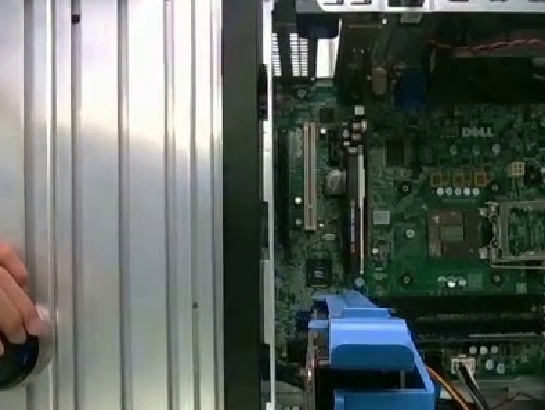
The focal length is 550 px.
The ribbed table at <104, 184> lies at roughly 19.0 inches from the camera.
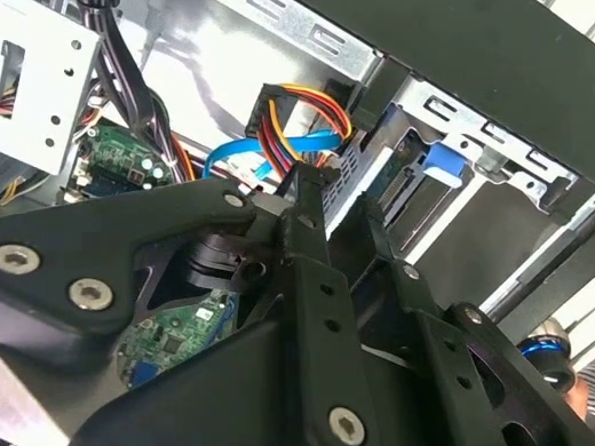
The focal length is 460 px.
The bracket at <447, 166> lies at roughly 7.2 inches from the camera.
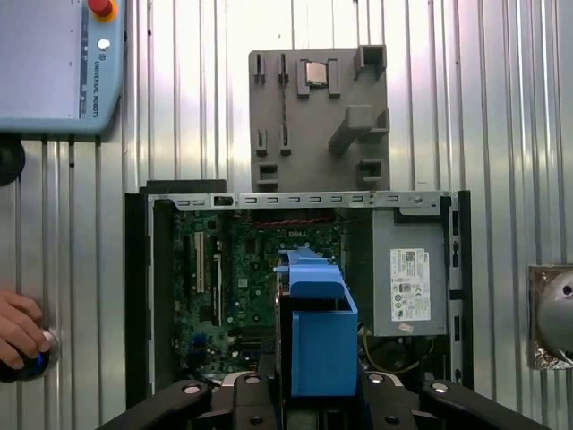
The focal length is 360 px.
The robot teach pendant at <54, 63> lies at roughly 19.9 inches from the camera.
